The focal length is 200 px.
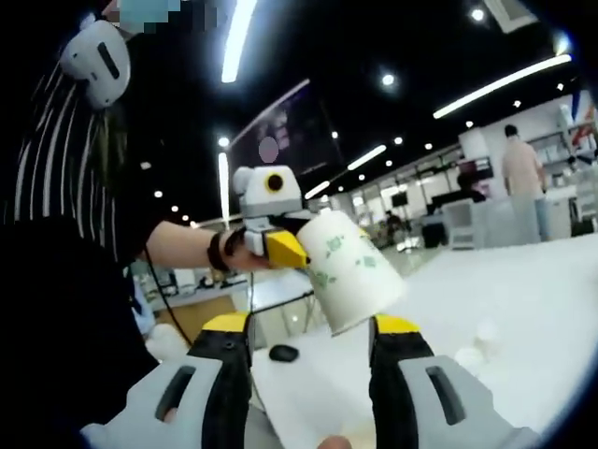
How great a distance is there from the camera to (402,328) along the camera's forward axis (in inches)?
3.19

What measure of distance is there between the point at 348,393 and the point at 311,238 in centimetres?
36.3

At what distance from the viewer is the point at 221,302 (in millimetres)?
1727

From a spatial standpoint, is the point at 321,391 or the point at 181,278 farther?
the point at 181,278

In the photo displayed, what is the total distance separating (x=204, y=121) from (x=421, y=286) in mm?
3053

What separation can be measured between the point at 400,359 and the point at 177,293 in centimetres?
236.8

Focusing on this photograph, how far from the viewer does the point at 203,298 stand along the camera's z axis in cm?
160.6

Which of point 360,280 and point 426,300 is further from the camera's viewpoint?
point 426,300

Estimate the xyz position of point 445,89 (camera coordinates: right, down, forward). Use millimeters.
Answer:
(2413, -2468, 2232)

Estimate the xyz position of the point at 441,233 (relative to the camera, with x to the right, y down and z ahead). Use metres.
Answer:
(2.873, 0.114, 3.634)

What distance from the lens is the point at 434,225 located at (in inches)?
149.85

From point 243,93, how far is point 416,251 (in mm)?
4749

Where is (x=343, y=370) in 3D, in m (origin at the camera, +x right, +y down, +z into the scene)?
(0.080, 0.335, 0.373)

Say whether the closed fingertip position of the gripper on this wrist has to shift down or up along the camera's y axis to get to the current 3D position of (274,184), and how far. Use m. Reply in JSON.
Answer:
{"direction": "up", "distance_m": 0.110}

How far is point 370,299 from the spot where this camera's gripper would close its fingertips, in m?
0.031

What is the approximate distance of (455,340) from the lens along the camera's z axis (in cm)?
31.4

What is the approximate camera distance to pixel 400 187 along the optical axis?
5.488 metres

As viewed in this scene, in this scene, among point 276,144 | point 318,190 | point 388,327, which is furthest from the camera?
point 318,190

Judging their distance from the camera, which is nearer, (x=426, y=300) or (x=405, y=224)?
(x=426, y=300)

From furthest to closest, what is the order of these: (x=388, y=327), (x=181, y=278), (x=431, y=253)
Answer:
(x=181, y=278), (x=431, y=253), (x=388, y=327)

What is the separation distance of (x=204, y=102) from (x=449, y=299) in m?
2.935

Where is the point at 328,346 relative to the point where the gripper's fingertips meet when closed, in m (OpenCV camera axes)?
(0.044, 0.289, 0.376)

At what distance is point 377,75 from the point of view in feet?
6.812

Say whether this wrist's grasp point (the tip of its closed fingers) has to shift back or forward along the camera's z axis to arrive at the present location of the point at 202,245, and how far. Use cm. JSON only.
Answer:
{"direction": "forward", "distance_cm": 17.6}

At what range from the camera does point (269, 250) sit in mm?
168

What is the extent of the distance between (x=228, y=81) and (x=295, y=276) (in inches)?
67.68

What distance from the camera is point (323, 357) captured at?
1.472ft
